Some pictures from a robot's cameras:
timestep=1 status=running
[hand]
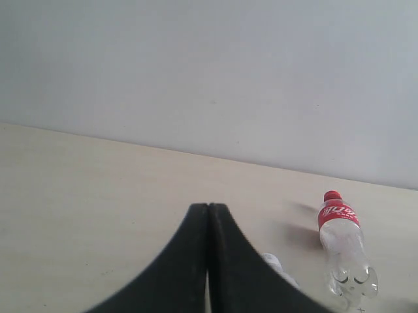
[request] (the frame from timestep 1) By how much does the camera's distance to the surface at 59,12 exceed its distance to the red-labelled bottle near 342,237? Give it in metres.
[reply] 0.153 metres
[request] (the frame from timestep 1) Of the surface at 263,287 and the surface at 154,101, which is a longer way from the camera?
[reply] The surface at 154,101
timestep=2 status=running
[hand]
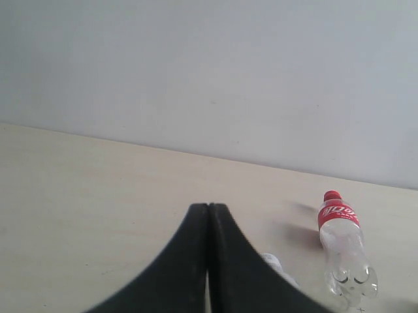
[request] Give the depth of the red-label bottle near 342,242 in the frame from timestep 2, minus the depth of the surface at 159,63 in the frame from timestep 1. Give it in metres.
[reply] -0.219 metres
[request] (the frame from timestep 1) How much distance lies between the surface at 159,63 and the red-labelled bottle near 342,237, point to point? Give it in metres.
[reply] 0.442 metres
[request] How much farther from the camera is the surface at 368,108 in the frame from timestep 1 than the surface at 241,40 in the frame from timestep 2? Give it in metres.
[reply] 0.102 metres
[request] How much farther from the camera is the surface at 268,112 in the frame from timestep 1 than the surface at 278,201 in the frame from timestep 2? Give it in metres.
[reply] 0.099 metres
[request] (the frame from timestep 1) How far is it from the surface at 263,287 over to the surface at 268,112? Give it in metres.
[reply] 0.660 metres
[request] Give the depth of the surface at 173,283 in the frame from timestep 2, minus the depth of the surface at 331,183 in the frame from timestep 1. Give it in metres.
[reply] -0.679 metres
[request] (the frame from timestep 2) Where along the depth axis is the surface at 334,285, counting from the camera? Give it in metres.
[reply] 0.405 metres
